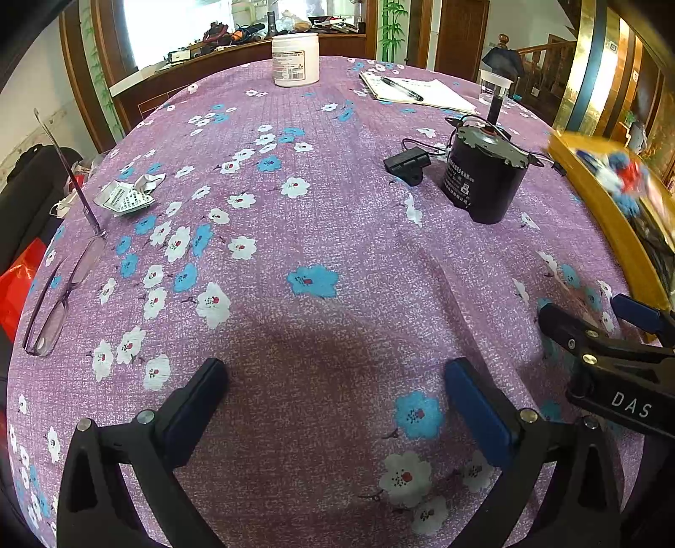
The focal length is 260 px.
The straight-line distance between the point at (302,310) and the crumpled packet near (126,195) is 21 centimetres.
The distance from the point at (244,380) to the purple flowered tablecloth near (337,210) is 12 centimetres.
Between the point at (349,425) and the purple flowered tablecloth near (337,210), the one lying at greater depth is the purple flowered tablecloth near (337,210).
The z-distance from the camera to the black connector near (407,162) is 17 centimetres.
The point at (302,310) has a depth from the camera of 13 centimetres.
